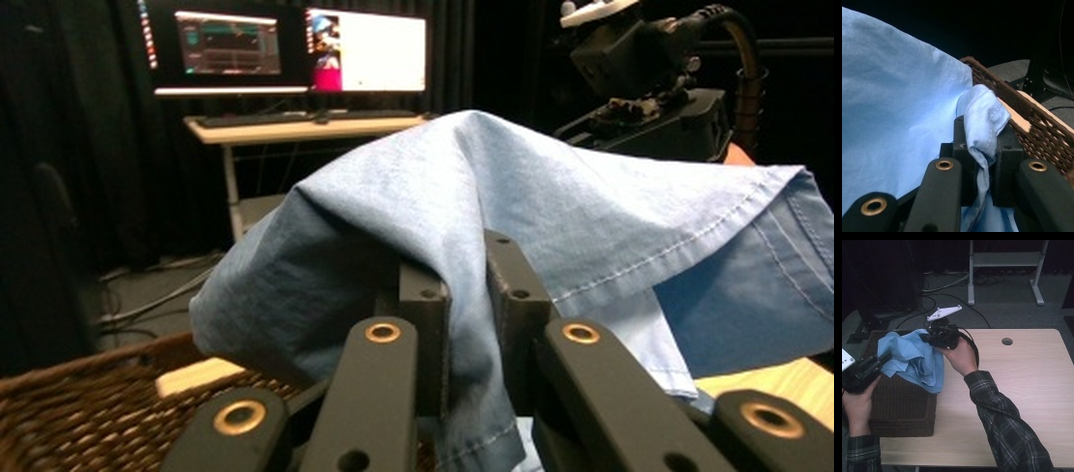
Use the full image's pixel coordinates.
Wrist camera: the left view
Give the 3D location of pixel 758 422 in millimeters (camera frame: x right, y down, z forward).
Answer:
(43, 24, 54)

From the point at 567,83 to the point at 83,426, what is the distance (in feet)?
5.922

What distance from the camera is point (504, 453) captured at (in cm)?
7.7

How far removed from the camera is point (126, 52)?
175.1 centimetres

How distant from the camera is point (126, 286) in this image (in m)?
1.986

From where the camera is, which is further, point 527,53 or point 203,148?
point 203,148

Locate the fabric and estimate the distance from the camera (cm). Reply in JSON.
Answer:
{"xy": [549, 197], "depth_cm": 11.4}

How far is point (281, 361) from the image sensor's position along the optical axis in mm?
124

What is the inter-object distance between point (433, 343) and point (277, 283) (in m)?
0.051

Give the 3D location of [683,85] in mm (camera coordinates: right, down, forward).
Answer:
(117, -66, 186)

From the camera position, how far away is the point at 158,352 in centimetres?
31.1

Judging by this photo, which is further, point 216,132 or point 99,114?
point 99,114

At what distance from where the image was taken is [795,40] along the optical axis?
110.8 cm

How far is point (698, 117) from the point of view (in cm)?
17.8

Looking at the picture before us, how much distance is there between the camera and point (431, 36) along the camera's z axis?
2.186 meters

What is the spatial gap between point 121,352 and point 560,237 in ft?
1.051

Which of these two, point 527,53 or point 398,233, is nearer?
point 398,233

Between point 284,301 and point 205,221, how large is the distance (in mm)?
2335
